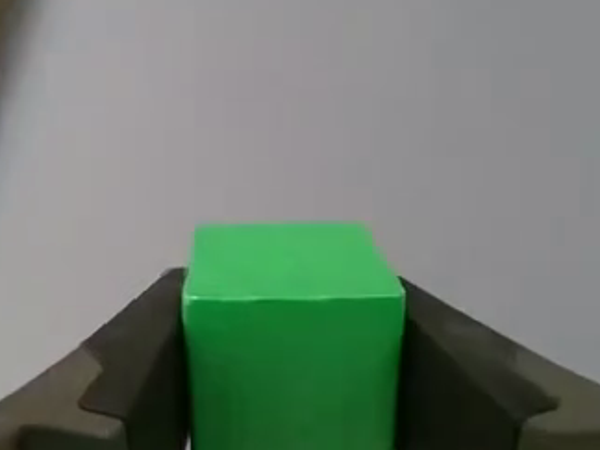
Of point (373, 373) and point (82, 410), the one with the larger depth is point (373, 373).
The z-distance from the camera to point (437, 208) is 24.6 centimetres.
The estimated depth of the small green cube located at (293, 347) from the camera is 8.2 centimetres.
